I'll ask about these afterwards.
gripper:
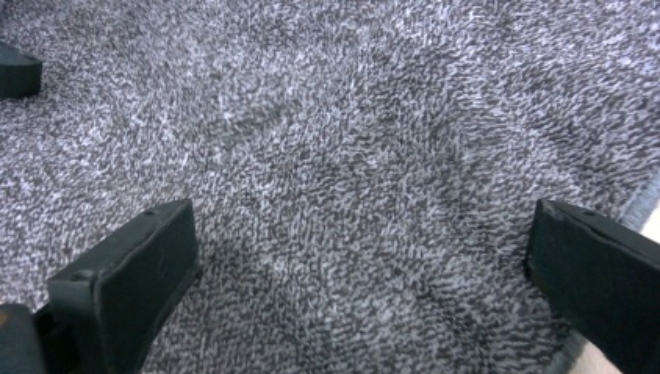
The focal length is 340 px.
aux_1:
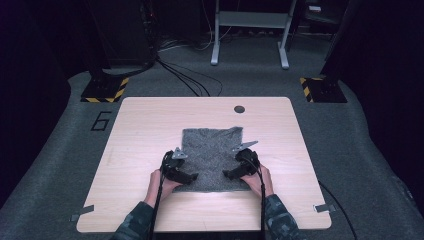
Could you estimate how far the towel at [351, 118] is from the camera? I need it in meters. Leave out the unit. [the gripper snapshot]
0.103
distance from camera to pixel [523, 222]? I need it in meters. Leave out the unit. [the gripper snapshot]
0.088
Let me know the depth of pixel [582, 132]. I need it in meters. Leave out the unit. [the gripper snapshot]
0.095
